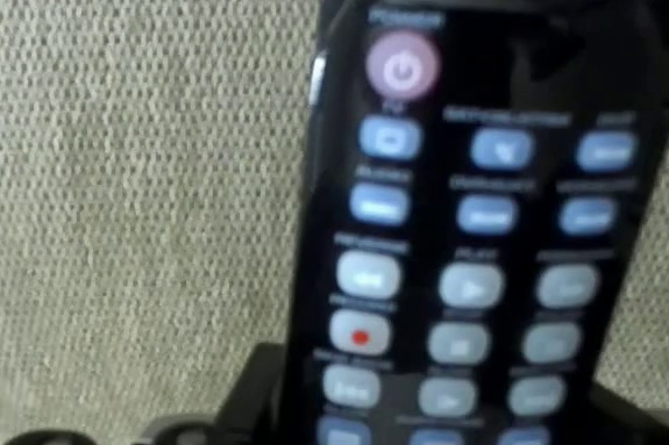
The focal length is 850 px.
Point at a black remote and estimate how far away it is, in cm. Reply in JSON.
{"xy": [514, 2], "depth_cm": 10.2}
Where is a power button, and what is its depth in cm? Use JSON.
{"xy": [400, 55], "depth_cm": 10.7}
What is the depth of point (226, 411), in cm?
13.4
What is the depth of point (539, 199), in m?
0.113
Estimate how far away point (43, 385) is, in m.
0.285
